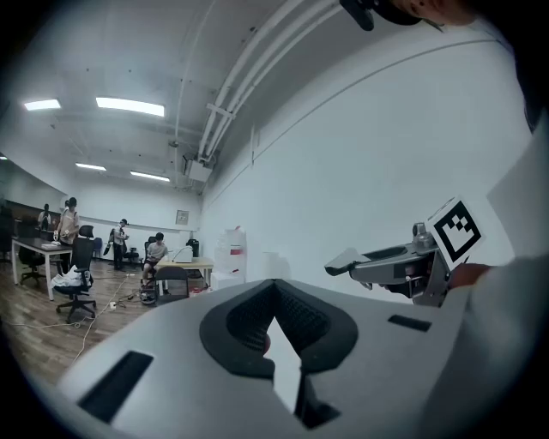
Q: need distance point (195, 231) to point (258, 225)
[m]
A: 4.63 m
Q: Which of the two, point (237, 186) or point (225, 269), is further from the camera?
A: Point (237, 186)
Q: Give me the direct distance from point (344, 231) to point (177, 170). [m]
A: 4.74 m
